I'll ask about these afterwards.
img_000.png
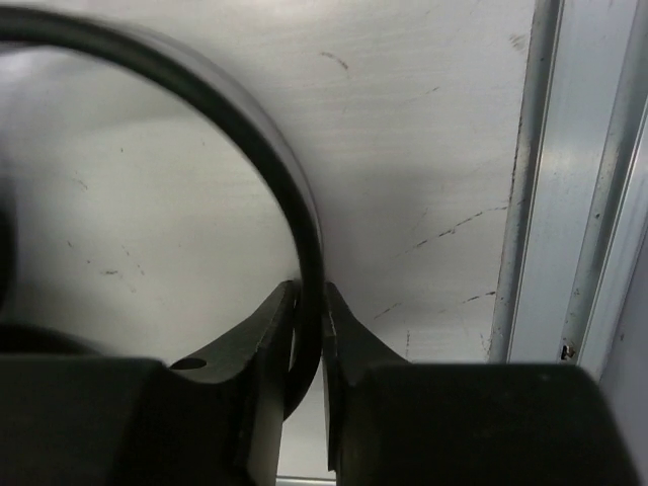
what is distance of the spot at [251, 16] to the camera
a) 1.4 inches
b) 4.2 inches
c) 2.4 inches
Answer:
b
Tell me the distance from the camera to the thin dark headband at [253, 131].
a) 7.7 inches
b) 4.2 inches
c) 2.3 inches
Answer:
b
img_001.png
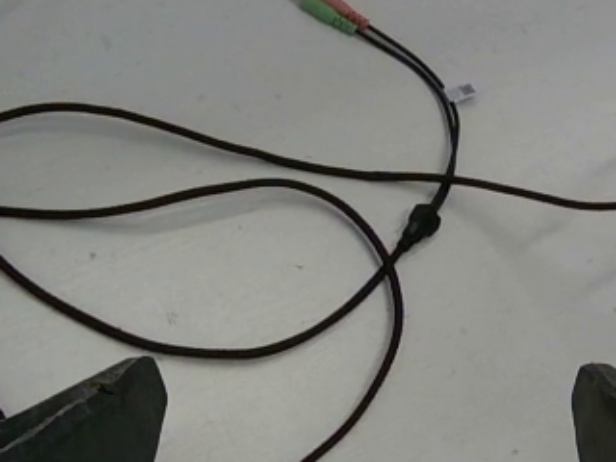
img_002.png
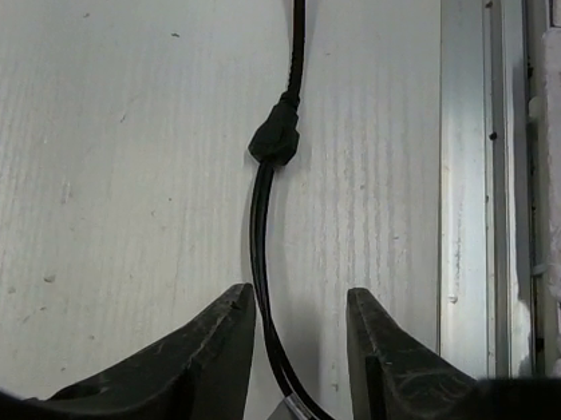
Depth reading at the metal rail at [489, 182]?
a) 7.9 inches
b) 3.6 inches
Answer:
a
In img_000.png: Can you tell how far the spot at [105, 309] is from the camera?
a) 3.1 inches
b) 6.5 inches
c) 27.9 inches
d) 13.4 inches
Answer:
b
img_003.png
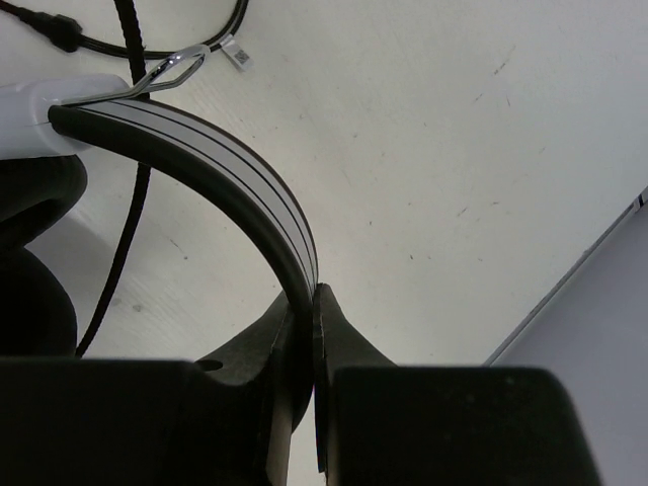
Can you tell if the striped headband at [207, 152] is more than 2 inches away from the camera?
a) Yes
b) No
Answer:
a
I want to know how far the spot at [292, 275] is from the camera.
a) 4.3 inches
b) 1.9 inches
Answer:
a
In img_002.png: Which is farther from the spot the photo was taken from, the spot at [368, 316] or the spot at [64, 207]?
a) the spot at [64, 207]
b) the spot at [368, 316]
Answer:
a
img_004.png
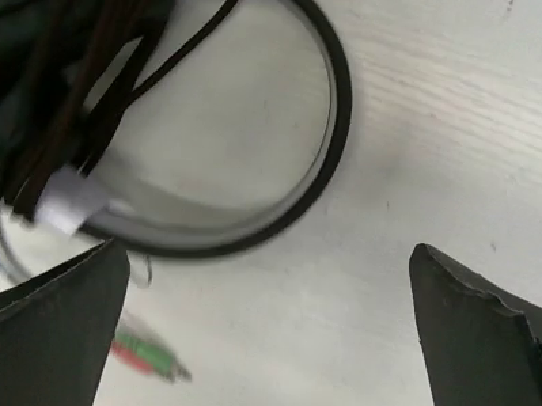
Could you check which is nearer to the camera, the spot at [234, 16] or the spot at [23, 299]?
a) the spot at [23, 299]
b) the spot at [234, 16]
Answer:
a
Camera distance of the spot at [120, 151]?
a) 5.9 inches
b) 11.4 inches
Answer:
b
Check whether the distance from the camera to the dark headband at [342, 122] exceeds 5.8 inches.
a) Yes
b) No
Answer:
a
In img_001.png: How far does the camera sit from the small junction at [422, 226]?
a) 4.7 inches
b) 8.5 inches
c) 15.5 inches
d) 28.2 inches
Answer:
c
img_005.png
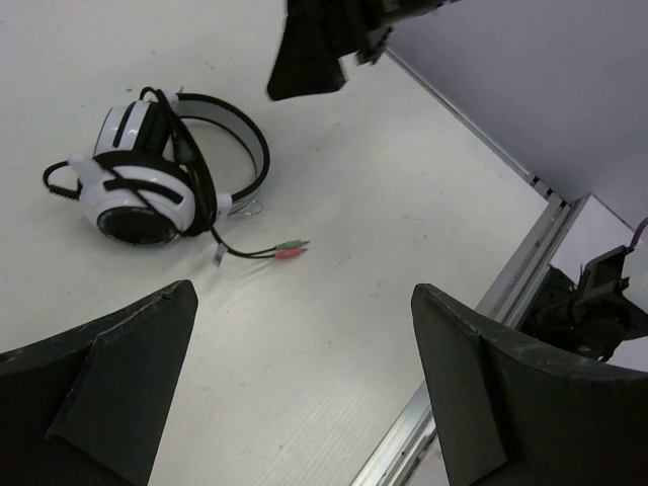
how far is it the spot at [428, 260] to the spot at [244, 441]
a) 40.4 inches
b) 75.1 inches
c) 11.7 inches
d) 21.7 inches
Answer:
c
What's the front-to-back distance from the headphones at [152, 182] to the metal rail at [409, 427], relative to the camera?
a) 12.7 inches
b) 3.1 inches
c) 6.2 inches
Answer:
b
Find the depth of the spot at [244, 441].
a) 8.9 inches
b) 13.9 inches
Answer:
b
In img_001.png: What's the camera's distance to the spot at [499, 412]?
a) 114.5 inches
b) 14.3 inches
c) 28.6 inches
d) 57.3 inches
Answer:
b
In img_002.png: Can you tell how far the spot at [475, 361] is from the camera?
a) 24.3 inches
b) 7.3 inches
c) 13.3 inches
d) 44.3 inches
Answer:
b
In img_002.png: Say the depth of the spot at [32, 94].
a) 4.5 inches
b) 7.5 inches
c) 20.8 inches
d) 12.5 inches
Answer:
b
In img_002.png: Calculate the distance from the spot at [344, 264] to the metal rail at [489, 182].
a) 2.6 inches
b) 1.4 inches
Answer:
a
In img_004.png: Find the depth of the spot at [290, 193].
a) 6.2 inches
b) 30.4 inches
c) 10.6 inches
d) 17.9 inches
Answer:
c
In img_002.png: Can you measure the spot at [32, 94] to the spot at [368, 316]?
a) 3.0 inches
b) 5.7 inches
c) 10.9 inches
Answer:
b
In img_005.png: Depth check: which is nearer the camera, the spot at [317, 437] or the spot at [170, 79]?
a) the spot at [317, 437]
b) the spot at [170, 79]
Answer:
a
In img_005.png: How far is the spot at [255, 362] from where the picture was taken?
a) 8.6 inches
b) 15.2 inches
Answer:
b
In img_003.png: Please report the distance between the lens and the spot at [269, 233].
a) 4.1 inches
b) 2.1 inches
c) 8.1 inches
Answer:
a
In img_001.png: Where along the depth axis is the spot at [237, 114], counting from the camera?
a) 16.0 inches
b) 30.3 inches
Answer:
a
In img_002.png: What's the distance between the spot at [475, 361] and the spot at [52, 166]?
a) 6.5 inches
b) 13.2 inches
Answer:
a
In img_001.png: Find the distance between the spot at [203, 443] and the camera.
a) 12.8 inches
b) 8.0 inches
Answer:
a
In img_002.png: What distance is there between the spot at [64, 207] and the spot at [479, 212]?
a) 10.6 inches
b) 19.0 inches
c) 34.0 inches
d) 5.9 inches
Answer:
d
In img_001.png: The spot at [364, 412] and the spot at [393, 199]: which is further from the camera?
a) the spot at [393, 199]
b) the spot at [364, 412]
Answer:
a
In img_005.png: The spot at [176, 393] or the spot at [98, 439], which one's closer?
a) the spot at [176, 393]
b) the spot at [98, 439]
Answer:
b
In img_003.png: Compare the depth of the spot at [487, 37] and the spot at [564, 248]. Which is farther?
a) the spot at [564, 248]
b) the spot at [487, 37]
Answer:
a
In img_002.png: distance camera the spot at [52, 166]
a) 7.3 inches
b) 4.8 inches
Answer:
a
